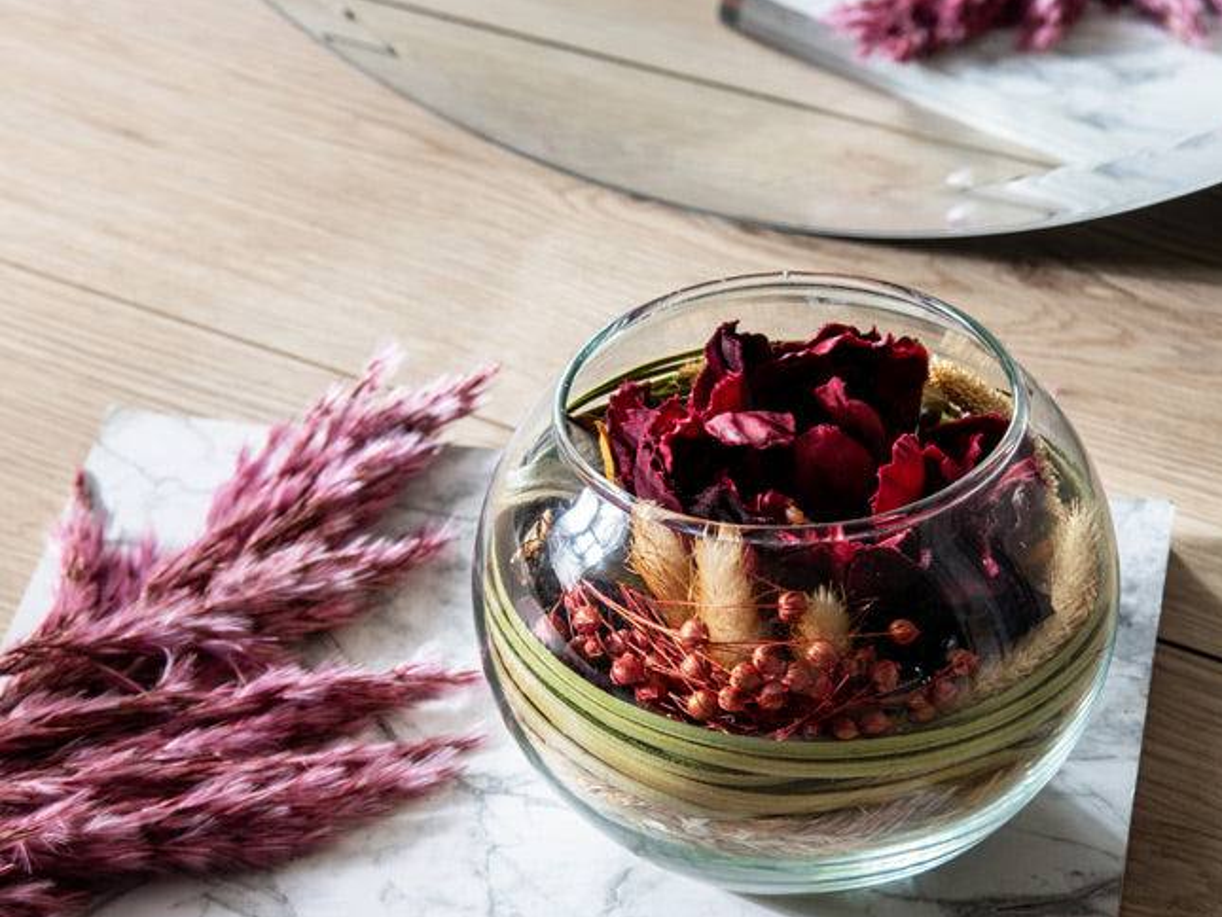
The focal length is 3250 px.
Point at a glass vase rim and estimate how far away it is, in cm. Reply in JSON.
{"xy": [802, 527], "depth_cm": 66.6}
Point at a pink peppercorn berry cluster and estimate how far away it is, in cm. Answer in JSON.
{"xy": [760, 671], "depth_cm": 67.6}
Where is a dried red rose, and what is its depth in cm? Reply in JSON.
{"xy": [772, 425], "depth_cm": 69.2}
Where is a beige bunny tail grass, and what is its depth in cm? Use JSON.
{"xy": [1061, 597], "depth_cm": 70.9}
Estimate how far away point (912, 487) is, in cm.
68.5
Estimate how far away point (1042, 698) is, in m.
0.706
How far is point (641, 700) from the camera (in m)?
0.696
